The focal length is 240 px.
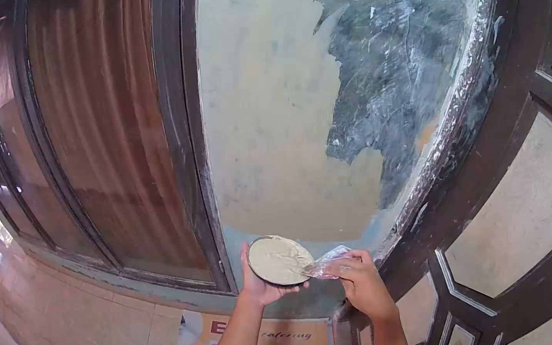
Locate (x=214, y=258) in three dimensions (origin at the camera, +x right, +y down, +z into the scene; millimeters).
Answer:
(-253, 339, 893)

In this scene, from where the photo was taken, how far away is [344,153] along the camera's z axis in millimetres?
564

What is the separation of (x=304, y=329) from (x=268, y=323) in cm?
22.9

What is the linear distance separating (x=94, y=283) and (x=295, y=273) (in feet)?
5.64

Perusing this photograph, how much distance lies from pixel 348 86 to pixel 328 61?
69mm

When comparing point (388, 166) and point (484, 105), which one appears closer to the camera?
point (484, 105)

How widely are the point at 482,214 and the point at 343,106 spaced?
0.43m

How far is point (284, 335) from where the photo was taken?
1.23 metres

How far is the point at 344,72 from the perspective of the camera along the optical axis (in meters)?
0.44

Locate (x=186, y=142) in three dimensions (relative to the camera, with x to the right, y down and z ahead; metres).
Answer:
(-0.229, -0.078, 0.575)

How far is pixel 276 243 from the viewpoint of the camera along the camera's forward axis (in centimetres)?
54.3

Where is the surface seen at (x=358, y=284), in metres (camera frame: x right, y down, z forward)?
(0.142, 0.195, 0.362)

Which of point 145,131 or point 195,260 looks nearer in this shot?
point 145,131

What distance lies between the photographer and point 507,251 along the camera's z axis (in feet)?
0.99

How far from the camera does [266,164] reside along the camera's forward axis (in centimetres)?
59.7

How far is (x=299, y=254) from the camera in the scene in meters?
0.54

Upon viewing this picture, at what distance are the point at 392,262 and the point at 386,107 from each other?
62.3 cm

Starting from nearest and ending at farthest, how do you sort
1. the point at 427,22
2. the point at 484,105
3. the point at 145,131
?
1. the point at 427,22
2. the point at 484,105
3. the point at 145,131

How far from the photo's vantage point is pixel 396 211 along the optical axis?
26.70 inches

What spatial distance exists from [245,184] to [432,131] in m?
0.51

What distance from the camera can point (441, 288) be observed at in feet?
1.68

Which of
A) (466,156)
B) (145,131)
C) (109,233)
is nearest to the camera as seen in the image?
(466,156)

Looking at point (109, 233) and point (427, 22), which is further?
point (109, 233)
